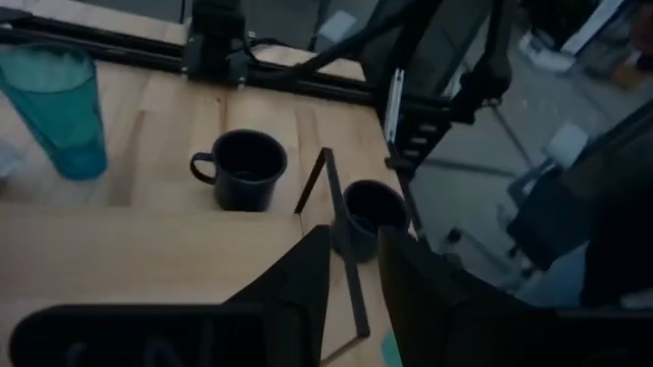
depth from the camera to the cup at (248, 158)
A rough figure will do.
About 50 cm
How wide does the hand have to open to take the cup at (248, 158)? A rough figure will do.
About 12 cm
